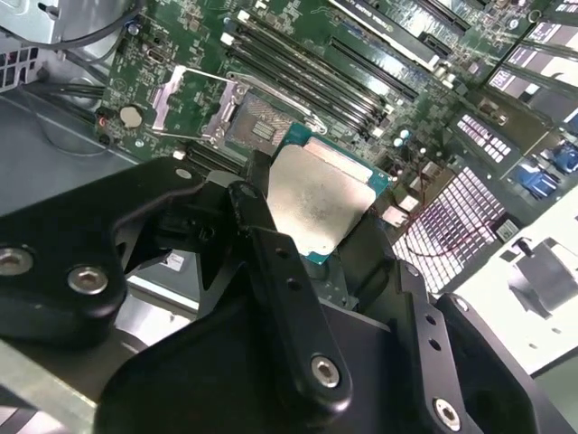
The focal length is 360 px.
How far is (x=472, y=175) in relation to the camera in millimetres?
296

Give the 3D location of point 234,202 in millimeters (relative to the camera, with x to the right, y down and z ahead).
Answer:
(-15, -4, 102)

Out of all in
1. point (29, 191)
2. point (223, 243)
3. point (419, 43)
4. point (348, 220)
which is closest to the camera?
point (223, 243)

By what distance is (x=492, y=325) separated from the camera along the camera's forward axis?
0.491 meters

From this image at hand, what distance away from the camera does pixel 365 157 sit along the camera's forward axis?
1.146 feet

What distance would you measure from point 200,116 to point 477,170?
0.815ft

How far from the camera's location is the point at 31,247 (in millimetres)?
61

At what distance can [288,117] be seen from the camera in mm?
329

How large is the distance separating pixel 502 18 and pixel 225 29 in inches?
8.68

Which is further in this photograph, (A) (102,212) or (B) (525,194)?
(B) (525,194)

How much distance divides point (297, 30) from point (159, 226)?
0.252 meters

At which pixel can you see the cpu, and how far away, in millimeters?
(321, 203), 143 millimeters

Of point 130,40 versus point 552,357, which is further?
point 552,357

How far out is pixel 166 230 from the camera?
100 millimetres

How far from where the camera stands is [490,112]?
26.2 cm

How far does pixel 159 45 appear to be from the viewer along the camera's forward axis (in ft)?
0.986

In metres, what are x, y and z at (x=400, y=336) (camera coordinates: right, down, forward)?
(0.028, 0.030, 0.088)

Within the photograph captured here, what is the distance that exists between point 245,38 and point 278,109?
0.065 m
